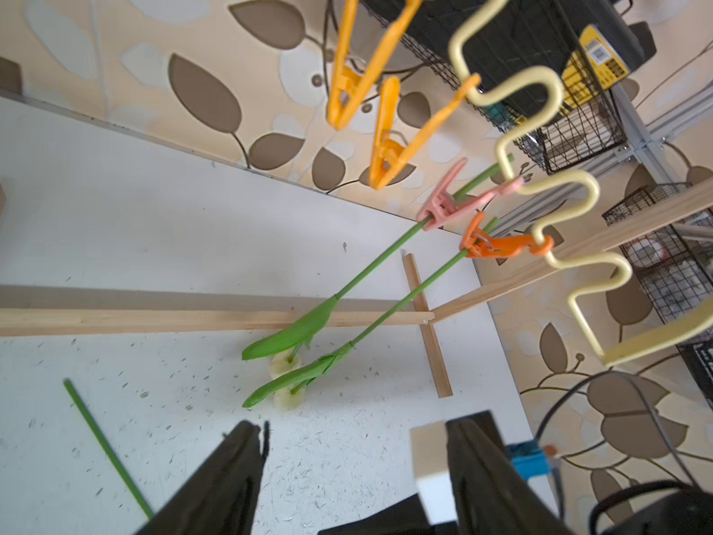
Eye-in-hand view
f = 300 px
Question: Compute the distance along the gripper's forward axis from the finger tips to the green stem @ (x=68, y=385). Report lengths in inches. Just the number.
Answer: 6

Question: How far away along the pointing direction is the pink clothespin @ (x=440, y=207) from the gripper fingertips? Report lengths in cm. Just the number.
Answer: 13

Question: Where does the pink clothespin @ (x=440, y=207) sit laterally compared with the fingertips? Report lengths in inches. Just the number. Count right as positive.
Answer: +2

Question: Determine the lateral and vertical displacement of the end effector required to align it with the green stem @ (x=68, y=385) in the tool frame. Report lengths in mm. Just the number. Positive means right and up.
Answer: [-273, -133]

